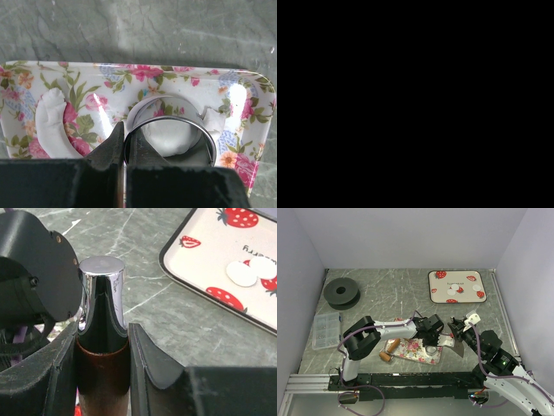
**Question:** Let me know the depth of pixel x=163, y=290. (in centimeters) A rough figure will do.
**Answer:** Roughly 47 cm.

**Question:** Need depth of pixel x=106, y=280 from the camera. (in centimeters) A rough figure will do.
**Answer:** Roughly 10 cm.

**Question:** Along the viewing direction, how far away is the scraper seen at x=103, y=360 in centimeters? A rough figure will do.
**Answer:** Roughly 11 cm.

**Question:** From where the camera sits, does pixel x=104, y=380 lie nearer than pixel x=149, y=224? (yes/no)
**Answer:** Yes.

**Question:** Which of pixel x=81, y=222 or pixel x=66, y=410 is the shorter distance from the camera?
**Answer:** Pixel x=66, y=410.

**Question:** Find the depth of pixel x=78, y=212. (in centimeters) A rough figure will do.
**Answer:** Roughly 53 cm.

